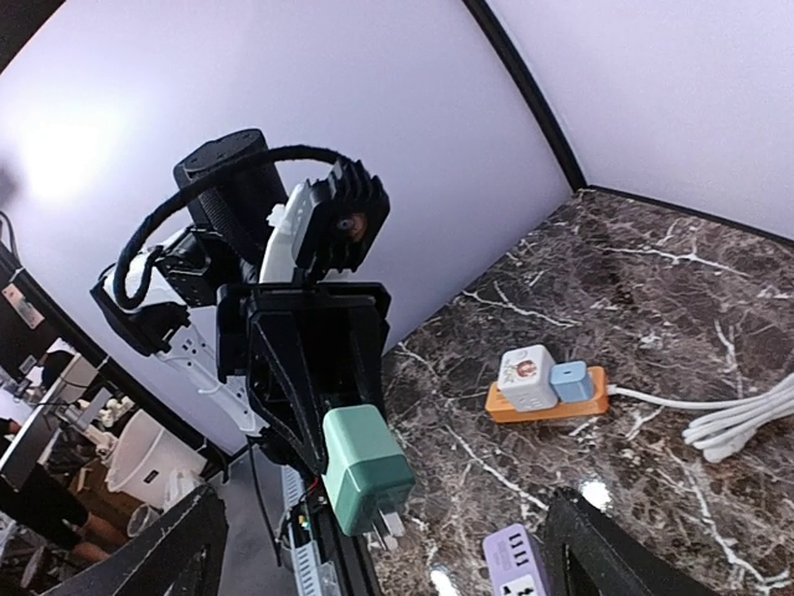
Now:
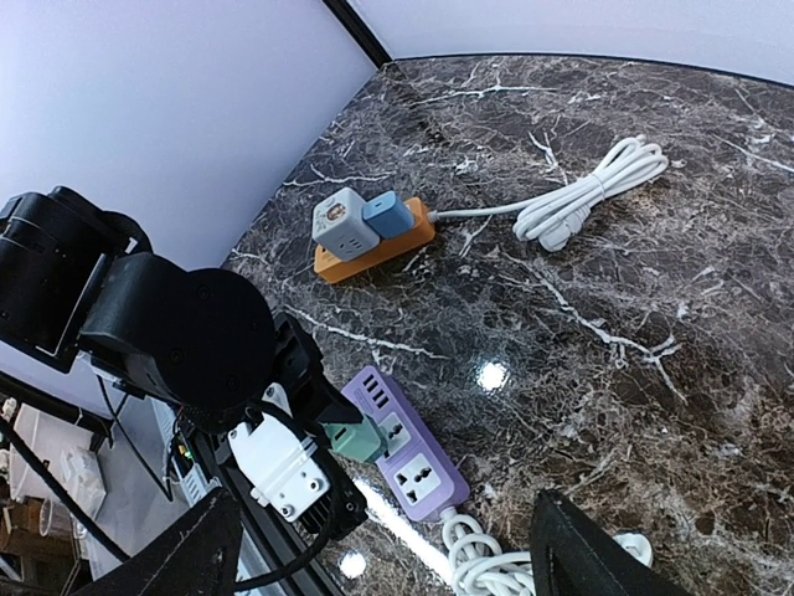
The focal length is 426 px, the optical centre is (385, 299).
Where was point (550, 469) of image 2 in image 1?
out of view
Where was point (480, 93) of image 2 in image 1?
[675, 259]
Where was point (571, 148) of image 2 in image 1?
[751, 351]
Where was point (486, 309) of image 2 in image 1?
[637, 500]
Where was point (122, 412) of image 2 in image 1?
[248, 456]
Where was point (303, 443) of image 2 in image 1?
out of view
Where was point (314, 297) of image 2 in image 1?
[477, 429]
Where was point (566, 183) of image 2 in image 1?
[740, 390]
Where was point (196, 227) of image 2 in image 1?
hidden
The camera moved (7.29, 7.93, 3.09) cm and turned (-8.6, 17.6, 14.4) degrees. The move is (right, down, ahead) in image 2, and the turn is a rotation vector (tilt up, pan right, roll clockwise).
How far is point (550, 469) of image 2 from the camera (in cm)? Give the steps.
Match in image 1: out of view, so can't triangulate
Estimated depth ≈ 29.9 cm
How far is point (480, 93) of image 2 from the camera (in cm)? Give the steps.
Match in image 1: (675, 259)
Lens distortion: too large to triangulate
Estimated depth ≈ 57.8 cm
